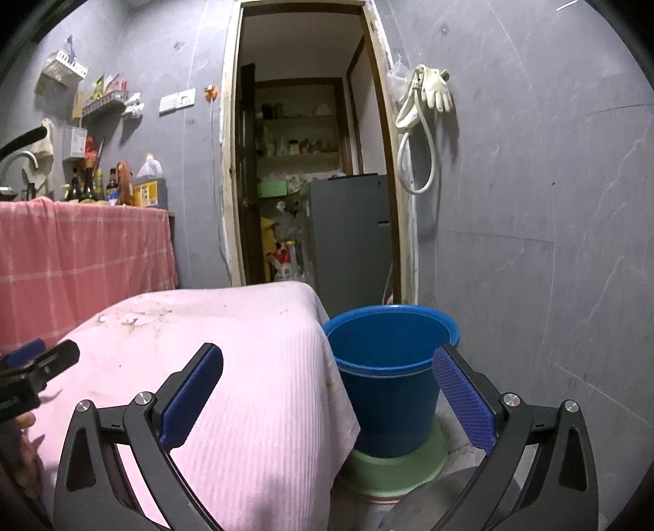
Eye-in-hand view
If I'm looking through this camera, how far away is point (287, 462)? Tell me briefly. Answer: About 0.142 m.
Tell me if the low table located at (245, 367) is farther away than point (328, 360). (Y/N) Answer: N
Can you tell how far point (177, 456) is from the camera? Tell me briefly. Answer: That's 0.111 m.
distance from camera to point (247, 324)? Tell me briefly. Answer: It's about 0.299 m away.
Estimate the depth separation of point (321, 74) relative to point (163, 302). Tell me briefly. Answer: My estimate is 1.409 m.
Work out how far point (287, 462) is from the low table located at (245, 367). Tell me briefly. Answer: The distance is about 0.105 m.
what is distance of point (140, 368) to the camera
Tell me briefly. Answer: Roughly 0.189 m.
